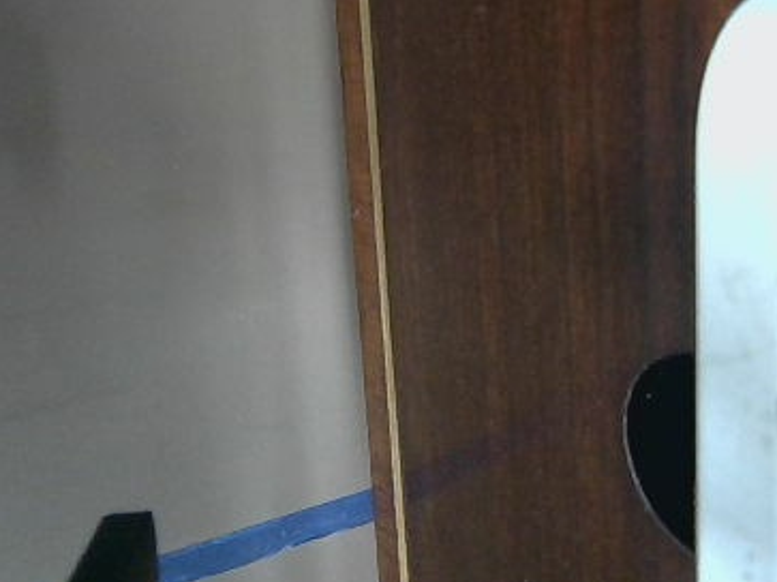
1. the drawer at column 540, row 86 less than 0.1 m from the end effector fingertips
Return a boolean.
True
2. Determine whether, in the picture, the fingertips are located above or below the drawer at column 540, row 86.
Below.
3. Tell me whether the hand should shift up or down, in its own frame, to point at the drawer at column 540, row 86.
Up.
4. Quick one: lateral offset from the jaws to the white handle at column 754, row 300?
Right: 0.032 m.
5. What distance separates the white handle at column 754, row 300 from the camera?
0.116 m.
